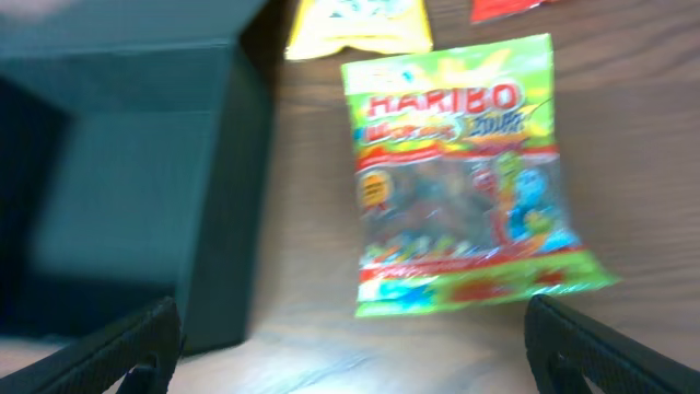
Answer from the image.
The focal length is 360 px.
If you measured straight from point (141, 130) to point (551, 92) with a ruler, what would you get?
Answer:
That's roughly 0.331 m.
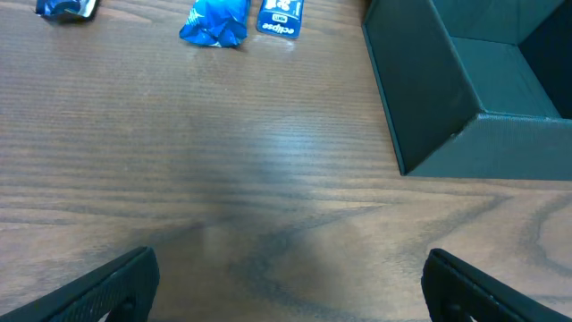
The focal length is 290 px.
If you measured straight from point (433, 232) to point (393, 14) with a ruler, what would you get?
Answer:
That's roughly 0.181 m.
